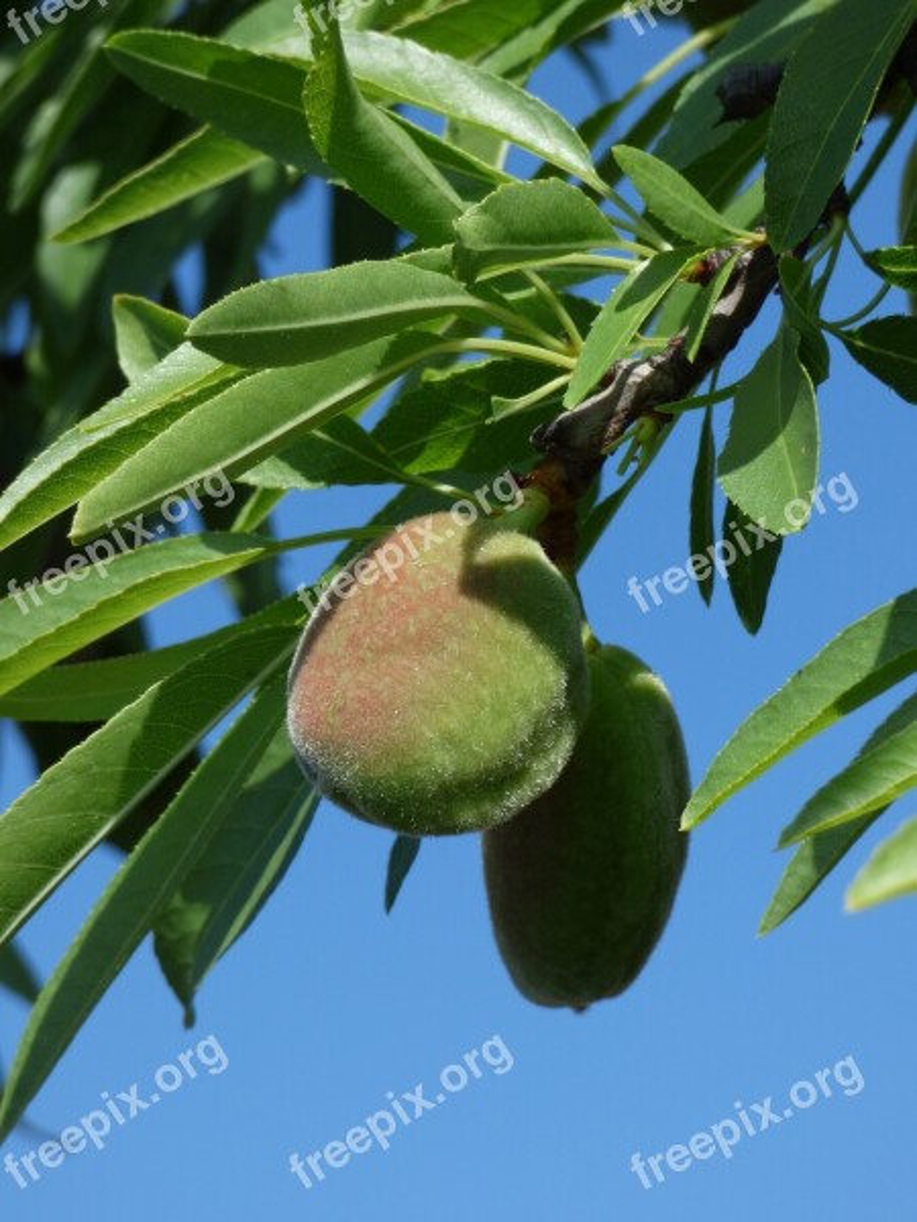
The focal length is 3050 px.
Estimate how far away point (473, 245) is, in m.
0.31
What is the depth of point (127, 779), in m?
0.35
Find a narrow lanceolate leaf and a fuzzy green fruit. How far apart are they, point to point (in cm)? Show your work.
Narrow lanceolate leaf: pixel (249, 426), depth ≈ 31.4 cm
Fuzzy green fruit: pixel (594, 848), depth ≈ 34.8 cm
Difference across the image ≈ 5.9 cm
Depth difference = 34.8 - 31.4 = 3.4 cm
Total distance = sqrt(difference across the image^2 + depth difference^2) = sqrt(5.9^2 + 3.4^2) = 6.8 cm
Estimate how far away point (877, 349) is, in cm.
35.5
